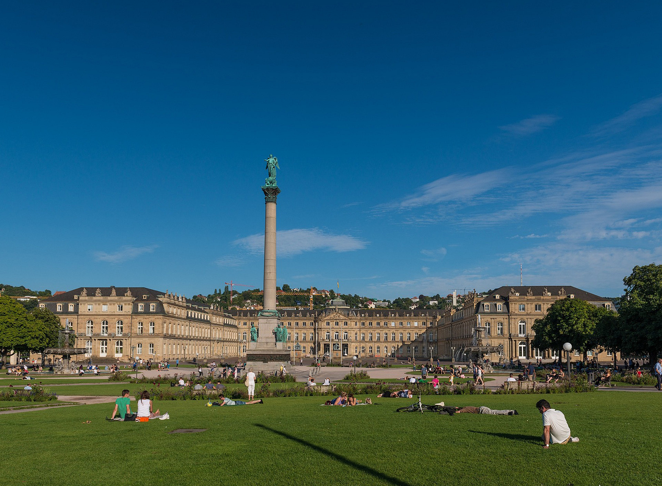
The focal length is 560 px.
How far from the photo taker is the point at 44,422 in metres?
20.8

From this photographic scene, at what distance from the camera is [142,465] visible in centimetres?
1258

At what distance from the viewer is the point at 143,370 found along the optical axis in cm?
7125

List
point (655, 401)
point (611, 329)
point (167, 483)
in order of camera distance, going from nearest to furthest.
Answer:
point (167, 483) → point (655, 401) → point (611, 329)

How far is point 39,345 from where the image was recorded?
246 ft

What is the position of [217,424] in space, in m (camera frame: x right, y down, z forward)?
(-3.85, 6.14, 19.05)

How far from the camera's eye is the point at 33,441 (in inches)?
632

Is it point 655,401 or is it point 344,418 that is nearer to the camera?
point 344,418

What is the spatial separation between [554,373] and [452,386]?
13.6 m

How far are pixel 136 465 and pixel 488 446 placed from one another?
8403 millimetres

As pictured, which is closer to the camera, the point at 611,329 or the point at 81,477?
the point at 81,477

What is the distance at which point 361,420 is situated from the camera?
19594 millimetres

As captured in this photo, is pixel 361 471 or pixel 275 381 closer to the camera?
pixel 361 471

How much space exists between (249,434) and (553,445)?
27.4 feet

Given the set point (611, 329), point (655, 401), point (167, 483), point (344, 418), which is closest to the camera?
point (167, 483)

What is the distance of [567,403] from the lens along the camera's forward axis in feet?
81.6

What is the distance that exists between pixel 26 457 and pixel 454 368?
188 ft

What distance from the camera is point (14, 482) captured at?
453 inches

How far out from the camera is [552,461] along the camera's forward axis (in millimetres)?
12359

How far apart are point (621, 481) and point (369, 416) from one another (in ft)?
36.5

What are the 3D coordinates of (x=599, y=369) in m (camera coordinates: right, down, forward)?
(25.48, 12.04, 53.50)

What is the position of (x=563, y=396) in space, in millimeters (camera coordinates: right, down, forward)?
(12183, 8038, 29531)

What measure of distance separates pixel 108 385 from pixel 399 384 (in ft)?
74.4
